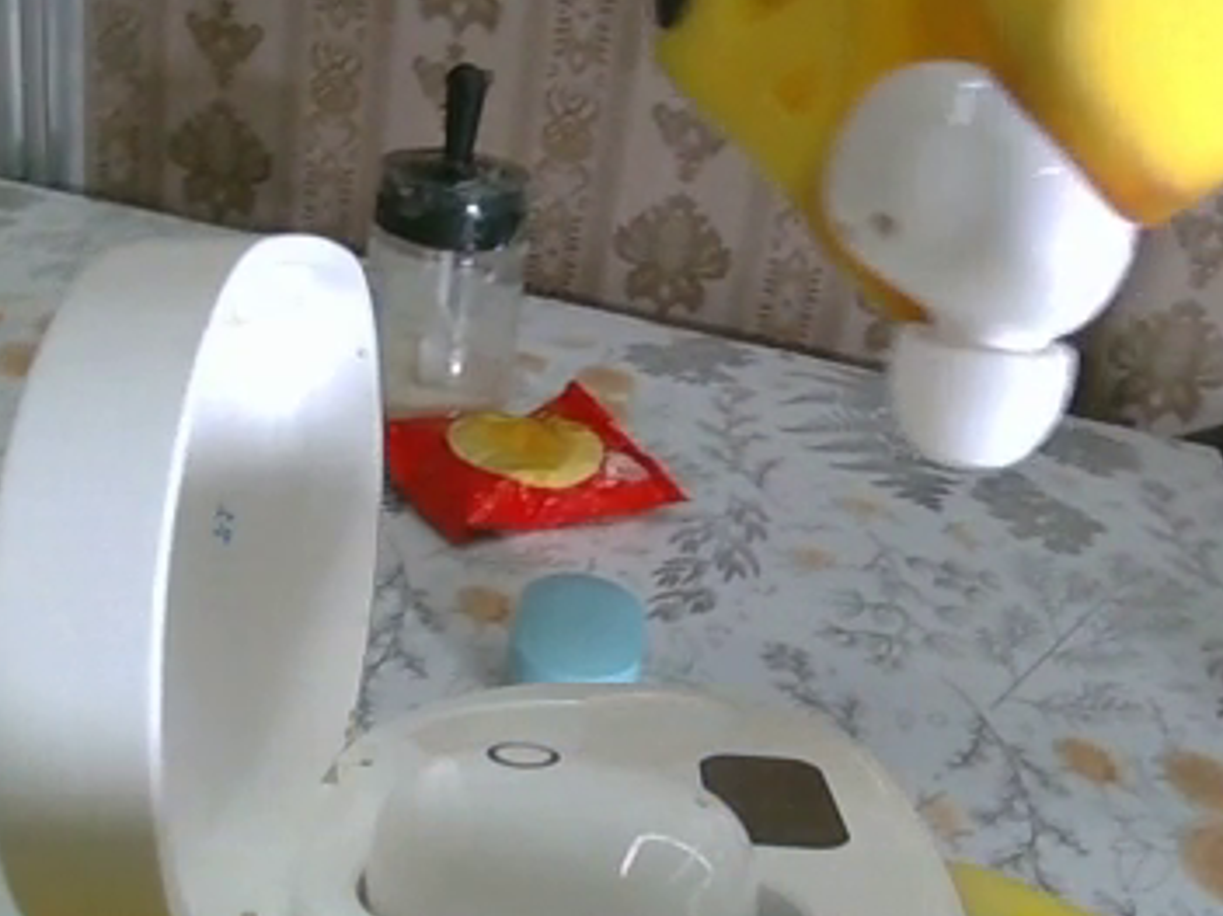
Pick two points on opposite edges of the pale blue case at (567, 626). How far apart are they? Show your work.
Actual span ≈ 4.1 cm
Opposite edges: (510, 626), (642, 626)
Span in the image = 642 - 510 = 132 px
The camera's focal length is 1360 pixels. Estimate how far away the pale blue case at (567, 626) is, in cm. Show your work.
Depth = focal length × actual span / span in the image = 1360 × 4.1 / 132 = 42.2 cm
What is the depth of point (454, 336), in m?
0.56
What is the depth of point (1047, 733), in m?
0.44
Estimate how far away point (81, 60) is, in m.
0.82
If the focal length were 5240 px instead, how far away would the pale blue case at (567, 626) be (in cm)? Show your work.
Depth = focal length × actual span / span in the image = 5240 × 4.1 / 132 = 162.8 cm
